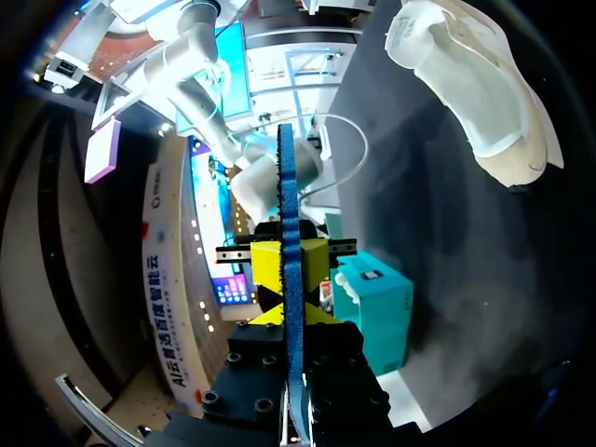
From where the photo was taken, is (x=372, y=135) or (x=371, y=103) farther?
(x=372, y=135)

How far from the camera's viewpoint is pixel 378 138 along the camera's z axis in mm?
443

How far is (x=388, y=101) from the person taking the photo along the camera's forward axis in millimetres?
338

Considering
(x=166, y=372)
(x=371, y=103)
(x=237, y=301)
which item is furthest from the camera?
(x=237, y=301)

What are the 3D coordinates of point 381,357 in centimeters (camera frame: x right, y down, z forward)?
(22.2, 33.7, 40.0)

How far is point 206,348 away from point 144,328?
205.6 cm

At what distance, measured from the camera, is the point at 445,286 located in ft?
0.88

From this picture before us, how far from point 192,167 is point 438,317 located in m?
6.96

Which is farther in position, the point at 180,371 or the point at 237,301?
the point at 237,301

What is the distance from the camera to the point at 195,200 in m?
5.92

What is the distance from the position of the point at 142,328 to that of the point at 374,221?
20.184 feet

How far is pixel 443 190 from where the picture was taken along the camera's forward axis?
0.831ft

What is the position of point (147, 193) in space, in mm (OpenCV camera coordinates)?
(-4217, -988, 4367)

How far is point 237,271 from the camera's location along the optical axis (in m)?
6.28

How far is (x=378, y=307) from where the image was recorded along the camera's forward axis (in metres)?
0.38

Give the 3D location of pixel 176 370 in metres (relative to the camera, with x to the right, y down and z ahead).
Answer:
(-3.560, 4.221, 3.884)

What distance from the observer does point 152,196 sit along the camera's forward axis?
4.39 metres

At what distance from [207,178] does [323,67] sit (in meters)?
4.89

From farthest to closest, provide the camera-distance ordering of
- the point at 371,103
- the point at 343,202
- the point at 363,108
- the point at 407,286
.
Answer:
the point at 343,202, the point at 363,108, the point at 371,103, the point at 407,286

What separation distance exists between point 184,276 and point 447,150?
20.090ft

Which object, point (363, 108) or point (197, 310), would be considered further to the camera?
point (197, 310)

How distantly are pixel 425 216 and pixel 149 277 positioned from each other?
5.92 metres

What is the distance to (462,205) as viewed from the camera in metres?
0.21
